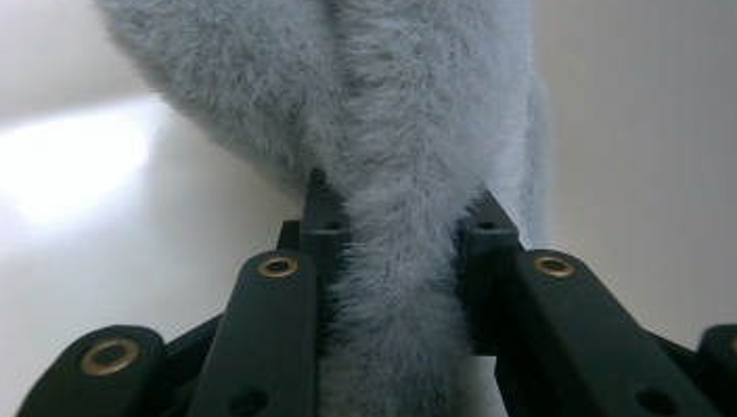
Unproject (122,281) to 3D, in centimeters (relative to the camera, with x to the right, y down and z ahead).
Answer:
(-8.1, 2.4, 14.6)

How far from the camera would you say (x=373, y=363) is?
0.270 feet

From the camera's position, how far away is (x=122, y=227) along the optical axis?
0.489ft

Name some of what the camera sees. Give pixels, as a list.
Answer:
- grey mitten (375, 80)

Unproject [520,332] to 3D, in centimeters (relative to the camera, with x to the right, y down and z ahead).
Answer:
(2.5, 2.0, 7.4)

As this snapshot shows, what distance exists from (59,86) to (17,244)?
0.182 ft

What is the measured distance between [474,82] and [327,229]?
4.1cm

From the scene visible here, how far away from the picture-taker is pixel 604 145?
249mm

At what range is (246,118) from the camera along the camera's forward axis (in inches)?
3.92

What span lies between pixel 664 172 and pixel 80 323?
29.0 cm

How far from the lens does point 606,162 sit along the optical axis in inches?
9.69

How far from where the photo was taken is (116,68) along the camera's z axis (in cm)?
16.1

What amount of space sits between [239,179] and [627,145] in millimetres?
212

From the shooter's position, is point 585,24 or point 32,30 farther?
point 585,24

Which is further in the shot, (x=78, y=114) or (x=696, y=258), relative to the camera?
(x=696, y=258)

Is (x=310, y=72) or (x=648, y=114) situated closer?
(x=310, y=72)

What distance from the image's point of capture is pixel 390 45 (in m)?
0.09

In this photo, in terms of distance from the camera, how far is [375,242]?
0.279ft
